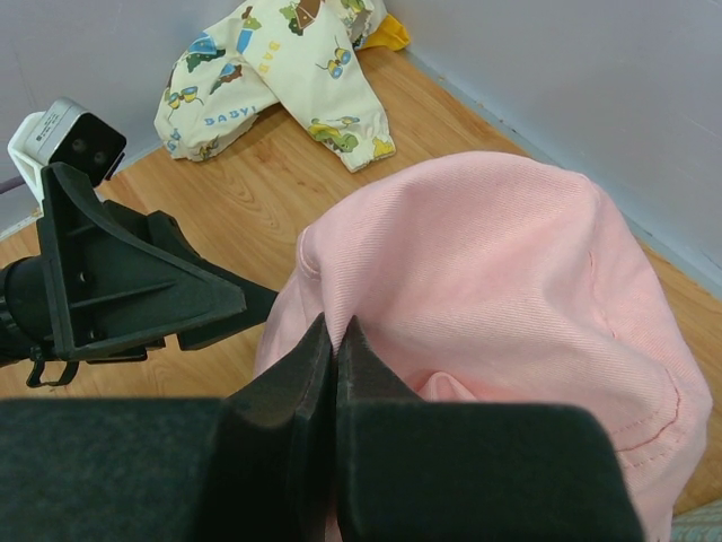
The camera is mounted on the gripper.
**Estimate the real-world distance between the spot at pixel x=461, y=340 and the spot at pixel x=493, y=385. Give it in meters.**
Approx. 0.022 meters

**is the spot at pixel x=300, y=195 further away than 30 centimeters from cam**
Yes

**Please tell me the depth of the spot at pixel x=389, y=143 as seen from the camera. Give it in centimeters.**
Approx. 58.6 centimeters

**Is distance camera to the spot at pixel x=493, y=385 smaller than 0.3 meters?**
Yes

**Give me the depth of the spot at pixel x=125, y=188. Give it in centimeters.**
Approx. 57.2 centimeters

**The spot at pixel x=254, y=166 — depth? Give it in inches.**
Approx. 23.2 inches

